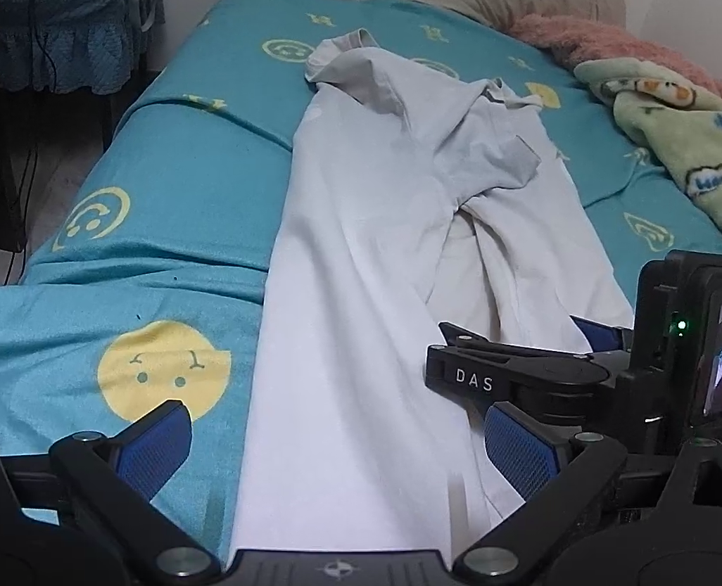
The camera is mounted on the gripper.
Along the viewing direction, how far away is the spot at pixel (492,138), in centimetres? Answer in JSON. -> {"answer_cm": 47.8}
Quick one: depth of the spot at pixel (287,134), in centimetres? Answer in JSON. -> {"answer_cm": 45.1}
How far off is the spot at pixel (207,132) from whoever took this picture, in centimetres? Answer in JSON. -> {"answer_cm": 43.6}
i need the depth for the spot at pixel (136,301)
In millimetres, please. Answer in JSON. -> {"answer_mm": 278}
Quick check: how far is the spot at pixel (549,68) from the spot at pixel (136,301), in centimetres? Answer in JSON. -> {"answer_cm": 86.2}
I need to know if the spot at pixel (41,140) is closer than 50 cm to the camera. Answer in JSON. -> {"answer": false}
